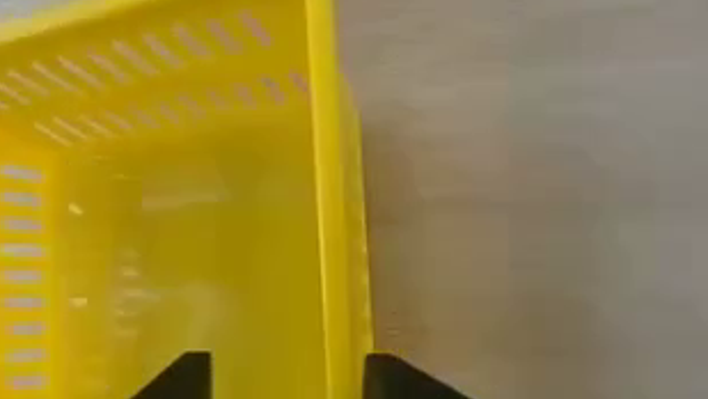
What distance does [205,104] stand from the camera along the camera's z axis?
0.675 ft

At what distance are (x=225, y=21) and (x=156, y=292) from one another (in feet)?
0.301

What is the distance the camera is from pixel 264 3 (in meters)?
0.161

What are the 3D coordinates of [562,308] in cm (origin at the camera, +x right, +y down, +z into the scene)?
(5.0, 2.7, 19.4)

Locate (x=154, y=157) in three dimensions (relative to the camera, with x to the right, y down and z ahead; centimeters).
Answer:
(-6.3, -1.3, 22.7)

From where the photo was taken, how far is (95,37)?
170mm

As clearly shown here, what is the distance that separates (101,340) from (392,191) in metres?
0.101

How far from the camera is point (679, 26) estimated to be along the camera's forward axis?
19.2 cm

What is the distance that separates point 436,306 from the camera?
0.202m

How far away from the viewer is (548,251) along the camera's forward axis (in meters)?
0.196

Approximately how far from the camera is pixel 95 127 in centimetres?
21.7

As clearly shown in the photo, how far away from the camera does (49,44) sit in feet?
0.562

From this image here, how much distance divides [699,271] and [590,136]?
4.0 centimetres

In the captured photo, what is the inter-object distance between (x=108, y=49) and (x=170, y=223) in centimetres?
6.5

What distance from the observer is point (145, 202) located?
0.226 metres

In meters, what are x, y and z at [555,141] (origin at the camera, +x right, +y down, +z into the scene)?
(0.049, -0.014, 0.197)

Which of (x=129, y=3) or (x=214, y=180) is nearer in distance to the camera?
(x=129, y=3)

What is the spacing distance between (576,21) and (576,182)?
40 millimetres

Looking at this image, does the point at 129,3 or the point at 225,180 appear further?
the point at 225,180

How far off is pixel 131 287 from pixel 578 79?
5.42 inches
